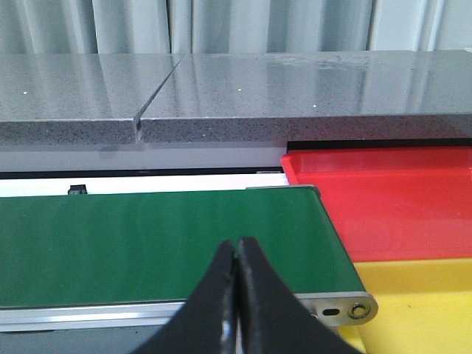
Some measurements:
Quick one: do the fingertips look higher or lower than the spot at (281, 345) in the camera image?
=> higher
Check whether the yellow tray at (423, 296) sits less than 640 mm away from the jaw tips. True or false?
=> true
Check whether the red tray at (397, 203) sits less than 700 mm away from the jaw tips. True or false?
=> true
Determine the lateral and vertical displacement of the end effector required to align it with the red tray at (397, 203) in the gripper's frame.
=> right by 211 mm and down by 142 mm
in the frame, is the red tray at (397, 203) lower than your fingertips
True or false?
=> false
